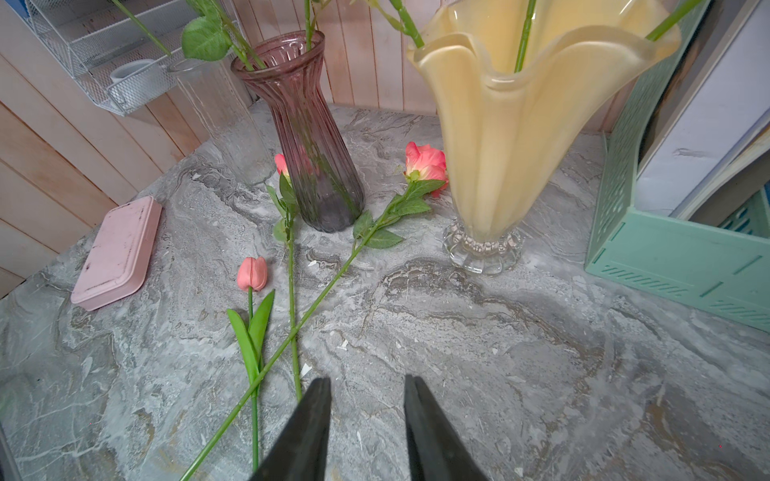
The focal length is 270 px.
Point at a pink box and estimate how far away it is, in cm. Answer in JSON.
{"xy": [113, 273], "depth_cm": 40.3}
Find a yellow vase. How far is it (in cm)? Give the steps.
Pixel: (514, 119)
Opposite edges: (423, 32), (571, 143)
Apparent span = sqrt((571 - 423)^2 + (143 - 32)^2) = 185 px
Real span: about 12.3 cm
Distance from the camera = focal length * real span / apparent span = 270 * 12.3 / 185 = 18.0 cm
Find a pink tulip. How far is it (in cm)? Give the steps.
Pixel: (252, 273)
Opposite edges: (252, 257), (252, 287)
Apparent span = 287 - 257 = 30 px
Real span: about 3.8 cm
Distance from the camera = focal length * real span / apparent span = 270 * 3.8 / 30 = 34.2 cm
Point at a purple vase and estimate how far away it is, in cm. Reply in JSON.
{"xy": [322, 171], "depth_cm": 33.6}
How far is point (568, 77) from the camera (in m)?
0.15
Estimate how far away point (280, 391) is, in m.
0.28
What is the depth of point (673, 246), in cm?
22.9
